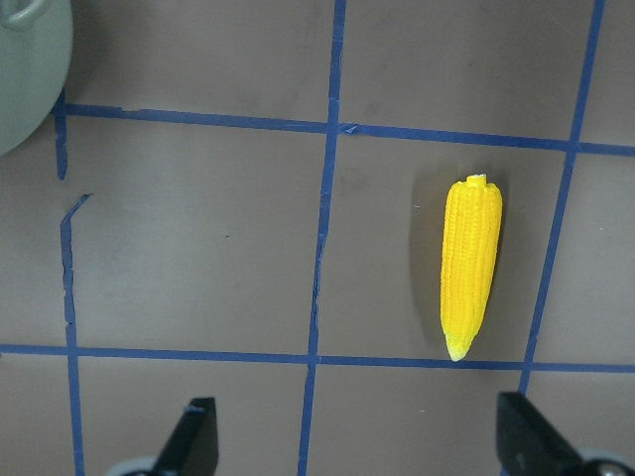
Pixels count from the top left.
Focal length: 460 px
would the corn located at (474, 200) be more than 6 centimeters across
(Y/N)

N

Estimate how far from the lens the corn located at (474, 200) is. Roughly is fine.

Approximately 0.41 meters

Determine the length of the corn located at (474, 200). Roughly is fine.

Approximately 0.19 meters

